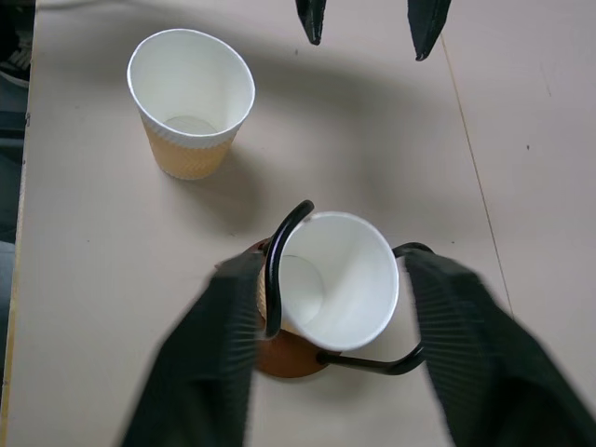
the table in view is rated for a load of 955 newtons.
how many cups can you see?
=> two cups
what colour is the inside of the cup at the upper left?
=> it's white.
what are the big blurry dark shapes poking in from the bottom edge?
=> they look like the fingers of the gripper.
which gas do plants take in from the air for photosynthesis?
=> carbon dioxide
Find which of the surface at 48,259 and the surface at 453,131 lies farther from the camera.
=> The surface at 453,131.
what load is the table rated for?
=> 955 newtons
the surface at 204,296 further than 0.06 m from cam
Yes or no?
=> Yes.
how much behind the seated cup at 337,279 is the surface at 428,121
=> 0.114 m.
